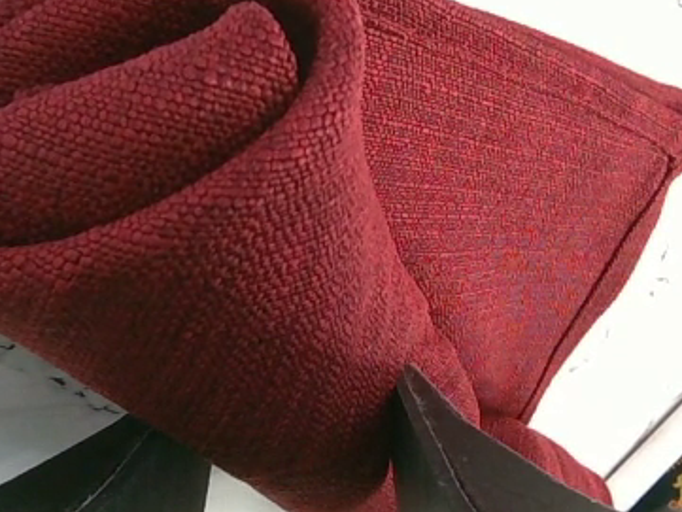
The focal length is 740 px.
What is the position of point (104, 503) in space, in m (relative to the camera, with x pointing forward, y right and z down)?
(0.078, -0.025, 0.027)

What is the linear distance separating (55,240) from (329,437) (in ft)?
0.190

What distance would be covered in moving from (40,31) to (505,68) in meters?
0.091

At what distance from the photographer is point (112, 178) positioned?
0.083 m

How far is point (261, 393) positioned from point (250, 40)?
49 mm

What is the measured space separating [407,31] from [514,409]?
15.1cm

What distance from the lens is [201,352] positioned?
0.096 meters

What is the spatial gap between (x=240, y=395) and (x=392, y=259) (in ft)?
0.157

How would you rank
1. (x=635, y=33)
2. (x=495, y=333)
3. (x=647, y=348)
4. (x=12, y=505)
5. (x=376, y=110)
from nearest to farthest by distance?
(x=12, y=505)
(x=376, y=110)
(x=635, y=33)
(x=495, y=333)
(x=647, y=348)

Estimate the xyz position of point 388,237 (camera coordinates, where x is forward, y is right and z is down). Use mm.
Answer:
(142, 9, -4)

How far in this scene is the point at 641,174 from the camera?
205 millimetres

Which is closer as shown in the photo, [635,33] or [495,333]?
[635,33]

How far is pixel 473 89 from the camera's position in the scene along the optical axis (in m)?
0.145

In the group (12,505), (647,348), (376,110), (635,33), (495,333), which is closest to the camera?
(12,505)

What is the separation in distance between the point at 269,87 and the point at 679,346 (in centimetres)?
29.2

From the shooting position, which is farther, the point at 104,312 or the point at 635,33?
the point at 635,33

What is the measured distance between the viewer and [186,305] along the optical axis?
90 mm

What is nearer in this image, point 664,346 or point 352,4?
point 352,4

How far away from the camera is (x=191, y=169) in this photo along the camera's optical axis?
8.6 centimetres

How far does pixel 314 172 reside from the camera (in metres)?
0.092

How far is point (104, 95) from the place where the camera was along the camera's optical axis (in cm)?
8.3

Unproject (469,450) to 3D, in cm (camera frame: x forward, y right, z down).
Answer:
(9.7, 1.7, 2.6)

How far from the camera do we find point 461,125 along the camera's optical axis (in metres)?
0.149
